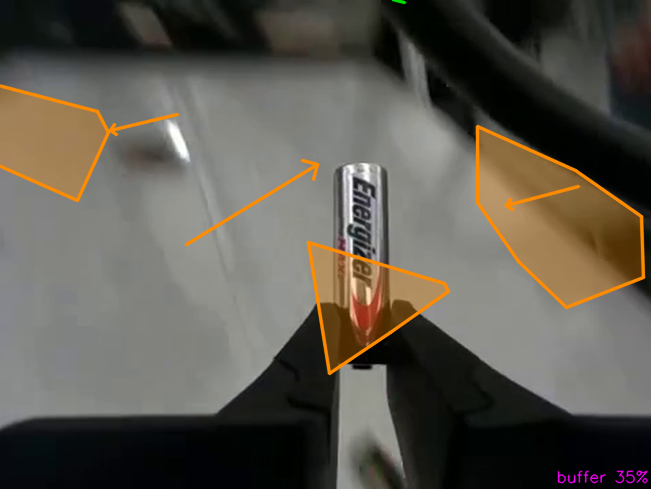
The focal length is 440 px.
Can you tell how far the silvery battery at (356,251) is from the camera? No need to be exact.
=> About 11 cm
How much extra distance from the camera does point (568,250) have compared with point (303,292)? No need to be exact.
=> About 10 cm
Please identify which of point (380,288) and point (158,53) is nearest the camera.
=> Point (380,288)
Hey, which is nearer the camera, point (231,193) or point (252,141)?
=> Point (231,193)
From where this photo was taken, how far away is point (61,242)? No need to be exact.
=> About 28 cm
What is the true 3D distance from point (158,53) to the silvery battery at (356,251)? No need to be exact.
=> About 53 cm
